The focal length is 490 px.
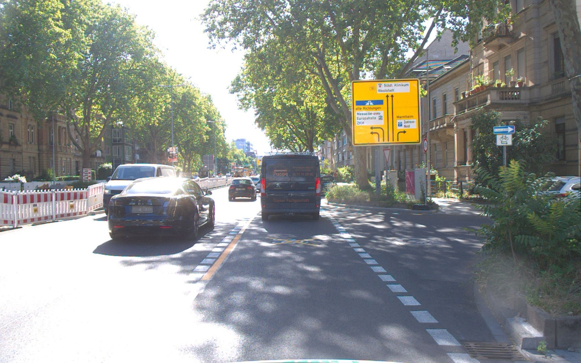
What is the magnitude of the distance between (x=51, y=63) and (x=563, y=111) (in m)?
33.7

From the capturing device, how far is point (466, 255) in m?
9.73

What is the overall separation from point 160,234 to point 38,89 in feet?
124

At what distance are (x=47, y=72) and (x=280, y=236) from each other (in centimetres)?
3030

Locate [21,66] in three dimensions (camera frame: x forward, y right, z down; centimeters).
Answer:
(2782, -1558, -610)

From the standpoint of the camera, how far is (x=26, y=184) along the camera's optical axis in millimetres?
47826

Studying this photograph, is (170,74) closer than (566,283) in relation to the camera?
No

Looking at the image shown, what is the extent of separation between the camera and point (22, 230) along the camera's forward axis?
43.3 ft

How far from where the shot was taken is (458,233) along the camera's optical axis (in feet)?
42.8

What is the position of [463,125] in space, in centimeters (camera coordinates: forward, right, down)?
(2919, 1004, -301)

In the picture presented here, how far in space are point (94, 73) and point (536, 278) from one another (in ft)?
200

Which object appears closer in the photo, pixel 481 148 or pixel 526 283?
pixel 526 283

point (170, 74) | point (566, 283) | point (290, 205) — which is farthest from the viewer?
point (170, 74)

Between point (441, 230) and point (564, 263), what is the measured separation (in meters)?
7.91

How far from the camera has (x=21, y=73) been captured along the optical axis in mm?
27665

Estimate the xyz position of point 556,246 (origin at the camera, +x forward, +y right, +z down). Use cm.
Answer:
(552, 294, 73)

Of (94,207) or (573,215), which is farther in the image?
(94,207)

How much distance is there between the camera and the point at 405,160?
51.7m

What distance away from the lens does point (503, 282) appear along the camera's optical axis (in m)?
6.01

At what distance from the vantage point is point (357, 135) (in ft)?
80.3

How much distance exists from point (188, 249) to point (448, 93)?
3369 cm

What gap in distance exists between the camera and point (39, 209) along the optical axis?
15.3 meters

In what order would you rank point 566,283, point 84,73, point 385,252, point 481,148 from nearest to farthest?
1. point 566,283
2. point 385,252
3. point 481,148
4. point 84,73
